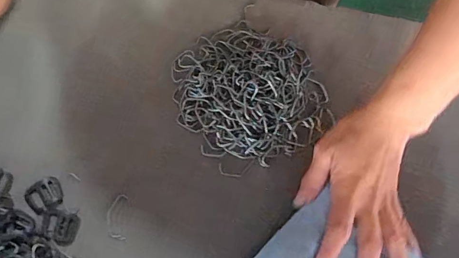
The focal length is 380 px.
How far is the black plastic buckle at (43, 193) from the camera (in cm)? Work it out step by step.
Endpoints: (25, 201), (61, 186)
True span ≈ 3.7 cm
Span in the image = √((61 - 25)² + (201 - 186)²) = 39 px
Depth = focal length · true span / span in the image = 380 · 3.7 / 39 = 36.1 cm
